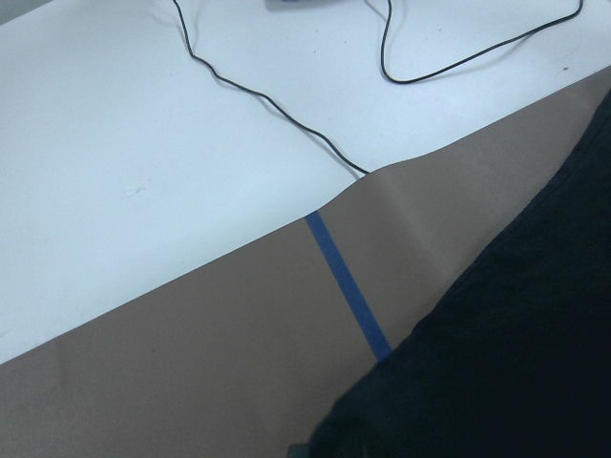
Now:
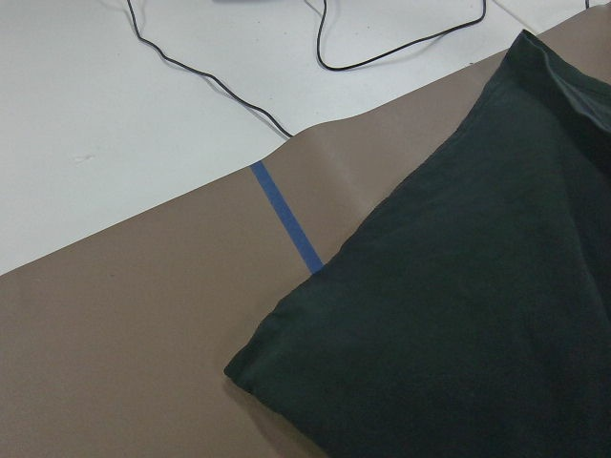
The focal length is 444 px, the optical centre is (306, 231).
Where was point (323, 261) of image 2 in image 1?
[390, 345]
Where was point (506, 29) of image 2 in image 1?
[608, 23]
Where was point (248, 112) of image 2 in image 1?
[305, 136]
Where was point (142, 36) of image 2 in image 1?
[195, 54]
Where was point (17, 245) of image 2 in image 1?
[70, 286]
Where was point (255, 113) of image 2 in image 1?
[312, 137]
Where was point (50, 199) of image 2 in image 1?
[102, 236]
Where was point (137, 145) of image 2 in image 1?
[189, 176]
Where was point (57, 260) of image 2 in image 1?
[97, 328]
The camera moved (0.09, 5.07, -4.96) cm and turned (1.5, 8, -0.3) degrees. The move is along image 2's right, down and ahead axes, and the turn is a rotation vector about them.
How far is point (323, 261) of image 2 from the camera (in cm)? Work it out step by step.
In image 1: (390, 345)
Lens distortion: small
Corrected for the turn = (390, 345) rotated by (-1.5, -8, 0.3) degrees = (327, 356)
Parallax in y = 356 - 261 = 95 px
Pixels from centre = 356 - 231 = 125 px
Depth = (focal length · move down - pixels from centre · move ahead) / parallax = (444 · 5.07 - 125 · (-4.96)) / 95 = (2251.08 - (-620)) / 95 = 2871.08 / 95 = 30.2 cm
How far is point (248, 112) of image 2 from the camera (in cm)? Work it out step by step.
In image 1: (305, 136)
Lens distortion: small
Corrected for the turn = (305, 136) rotated by (-1.5, -8, 0.3) degrees = (243, 147)
Parallax in y = 147 - 112 = 35 px
Pixels from centre = 147 - 231 = -84 px
Depth = (focal length · move down - pixels from centre · move ahead) / parallax = (444 · 5.07 - (-84) · (-4.96)) / 35 = (2251.08 - 416.64) / 35 = 1834.44 / 35 = 52.4 cm
